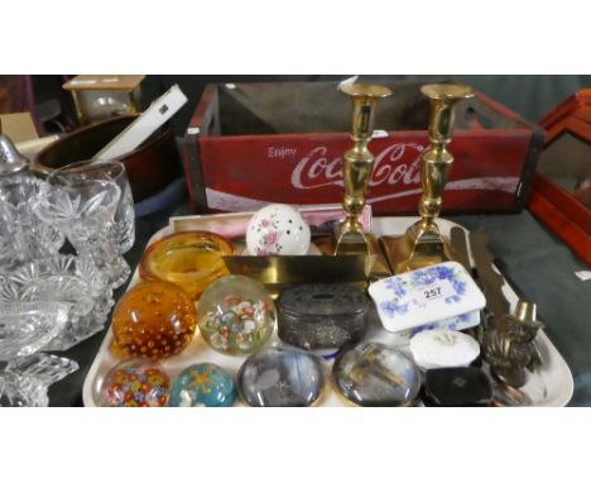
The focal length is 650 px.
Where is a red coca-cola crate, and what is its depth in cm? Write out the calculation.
Location: (316, 140)
Endpoints: (185, 143), (536, 156)
Size in the image = sqrt((536 - 185)^2 + (156 - 143)^2) = 351 px
Physical size: about 43.6 cm
Depth = focal length * physical size / size in the image = 650 * 43.6 / 351 = 80.7 cm
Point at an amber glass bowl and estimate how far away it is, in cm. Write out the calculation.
Location: (187, 261)
Endpoints: (140, 266), (232, 253)
Size in the image = sqrt((232 - 140)^2 + (266 - 253)^2) = 93 px
Physical size: about 10.1 cm
Depth = focal length * physical size / size in the image = 650 * 10.1 / 93 = 70.6 cm
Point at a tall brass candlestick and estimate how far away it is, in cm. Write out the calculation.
Location: (433, 182)
Endpoints: (416, 268), (448, 84)
Size in the image = sqrt((448 - 416)^2 + (268 - 84)^2) = 187 px
Physical size: about 19.2 cm
Depth = focal length * physical size / size in the image = 650 * 19.2 / 187 = 66.7 cm
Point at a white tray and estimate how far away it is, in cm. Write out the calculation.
Location: (537, 383)
Endpoints: (101, 345), (556, 349)
Size in the image = sqrt((556 - 101)^2 + (349 - 345)^2) = 455 px
Physical size: about 42.7 cm
Depth = focal length * physical size / size in the image = 650 * 42.7 / 455 = 61.0 cm
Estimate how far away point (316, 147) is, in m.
0.777
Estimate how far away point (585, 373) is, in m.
0.621
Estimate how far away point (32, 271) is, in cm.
68.0
